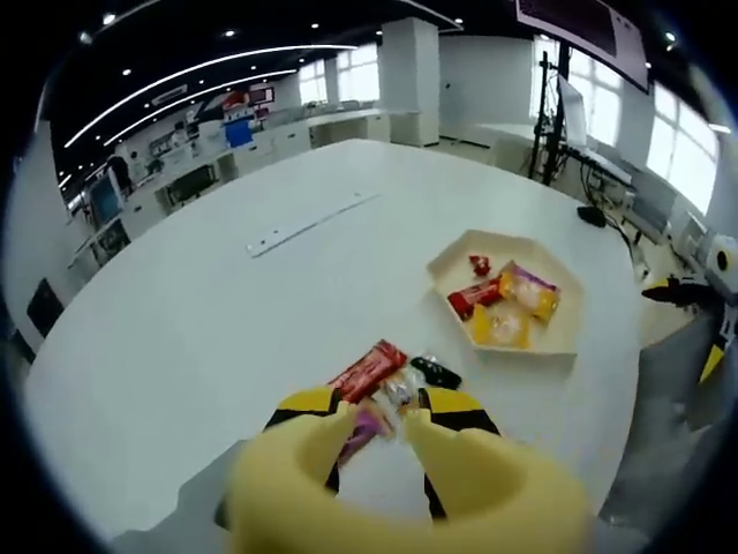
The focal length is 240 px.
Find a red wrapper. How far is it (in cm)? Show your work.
Position in the image: (369, 369)
Edges: (358, 359), (380, 385)
Apparent size = √((380 − 358)² + (385 − 359)²) = 34 px
Actual size ≈ 3.0 cm
Distance from the camera = focal length × actual size ÷ apparent size = 240 × 3.0 ÷ 34 = 21.2 cm
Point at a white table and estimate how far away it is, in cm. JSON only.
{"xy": [208, 335], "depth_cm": 25.1}
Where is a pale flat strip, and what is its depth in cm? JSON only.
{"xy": [309, 224], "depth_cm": 42.7}
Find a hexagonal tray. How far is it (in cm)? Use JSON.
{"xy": [507, 302], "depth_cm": 25.3}
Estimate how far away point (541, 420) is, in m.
0.161
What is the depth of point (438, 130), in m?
3.835
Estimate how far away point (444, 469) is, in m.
0.064
